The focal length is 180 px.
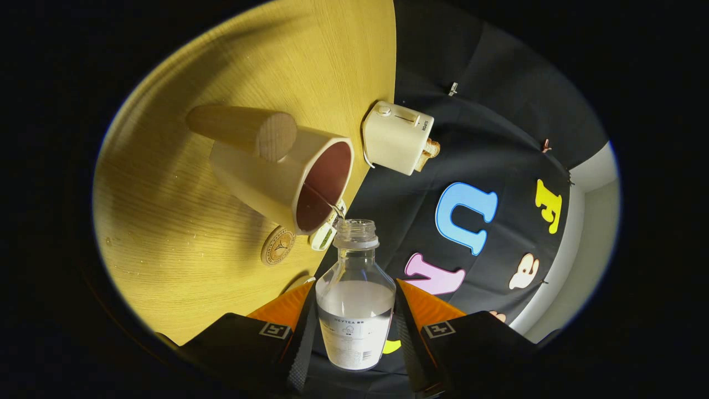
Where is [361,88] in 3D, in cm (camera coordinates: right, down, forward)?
(0.3, -28.6, 30.5)

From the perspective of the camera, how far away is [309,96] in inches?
7.50

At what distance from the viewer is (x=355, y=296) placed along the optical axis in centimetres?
10.4

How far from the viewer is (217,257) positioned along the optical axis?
0.151 meters

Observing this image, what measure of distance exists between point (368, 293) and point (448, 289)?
731mm

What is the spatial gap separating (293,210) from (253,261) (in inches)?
8.08

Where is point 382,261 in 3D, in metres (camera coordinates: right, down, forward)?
(0.089, 0.249, 0.683)

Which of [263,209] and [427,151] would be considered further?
[427,151]

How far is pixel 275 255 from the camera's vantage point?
10.23 inches

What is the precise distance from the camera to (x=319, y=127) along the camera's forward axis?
246 mm

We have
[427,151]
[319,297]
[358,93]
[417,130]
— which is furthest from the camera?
[427,151]

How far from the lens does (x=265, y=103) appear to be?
13.6 centimetres

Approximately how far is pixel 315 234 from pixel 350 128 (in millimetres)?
264

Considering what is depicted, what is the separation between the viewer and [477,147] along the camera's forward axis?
746 millimetres

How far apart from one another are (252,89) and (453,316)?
253 mm

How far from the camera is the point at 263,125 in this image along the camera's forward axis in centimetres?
4.4

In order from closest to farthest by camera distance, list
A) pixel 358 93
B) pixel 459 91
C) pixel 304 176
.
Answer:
pixel 304 176, pixel 358 93, pixel 459 91

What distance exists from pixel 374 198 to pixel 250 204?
645 mm

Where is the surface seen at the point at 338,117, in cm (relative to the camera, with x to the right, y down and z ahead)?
(-3.8, -17.9, 28.1)

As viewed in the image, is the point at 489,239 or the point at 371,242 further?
the point at 489,239

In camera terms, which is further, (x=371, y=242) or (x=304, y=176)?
(x=371, y=242)

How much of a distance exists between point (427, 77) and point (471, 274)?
119.6 centimetres

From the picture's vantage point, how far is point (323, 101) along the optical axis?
22.2 centimetres
